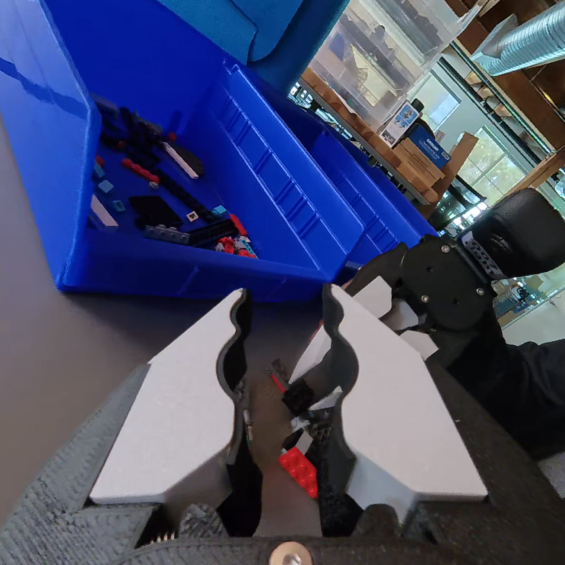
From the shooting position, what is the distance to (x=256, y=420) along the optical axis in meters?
0.212

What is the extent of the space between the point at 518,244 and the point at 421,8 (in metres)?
1.629

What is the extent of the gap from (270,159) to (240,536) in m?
0.321

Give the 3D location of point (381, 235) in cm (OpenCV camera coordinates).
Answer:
(14.2, -6.2, 50.6)

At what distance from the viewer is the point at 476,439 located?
0.068 meters

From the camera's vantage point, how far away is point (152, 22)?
369 millimetres

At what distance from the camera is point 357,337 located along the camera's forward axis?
0.102 metres

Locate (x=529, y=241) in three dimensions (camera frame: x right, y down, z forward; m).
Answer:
(0.126, -0.019, 0.179)

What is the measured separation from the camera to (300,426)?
0.222 m

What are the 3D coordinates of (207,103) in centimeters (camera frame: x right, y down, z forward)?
(-8.4, -19.9, 43.5)

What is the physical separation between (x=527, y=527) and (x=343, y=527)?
168 millimetres

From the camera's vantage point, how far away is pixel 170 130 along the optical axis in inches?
17.40

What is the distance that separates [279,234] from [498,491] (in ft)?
0.986

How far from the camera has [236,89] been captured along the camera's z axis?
40.9cm

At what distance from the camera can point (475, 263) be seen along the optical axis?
0.257 meters

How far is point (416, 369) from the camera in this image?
0.088 m
